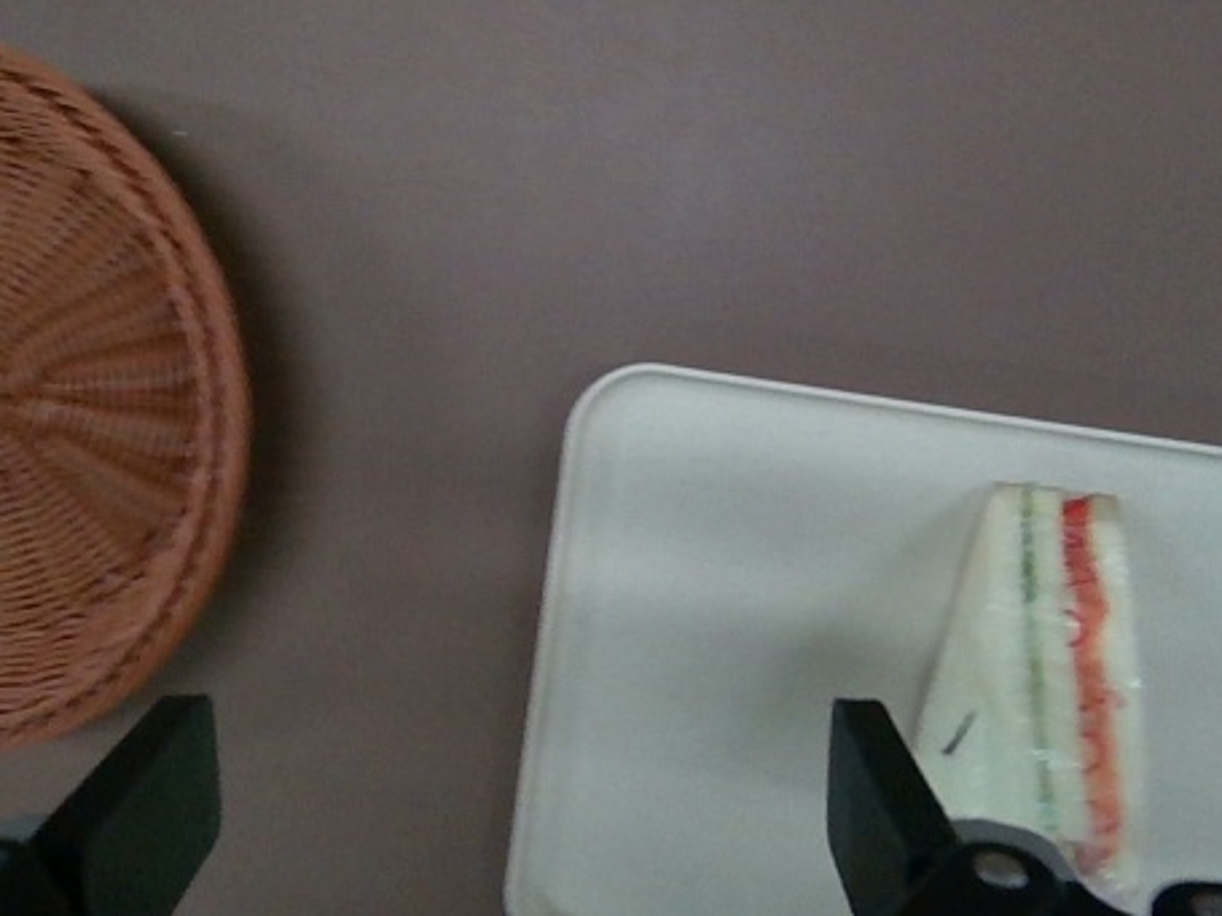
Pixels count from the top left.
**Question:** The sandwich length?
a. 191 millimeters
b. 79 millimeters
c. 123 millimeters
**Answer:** c.

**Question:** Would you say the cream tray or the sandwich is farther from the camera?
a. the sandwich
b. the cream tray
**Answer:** b.

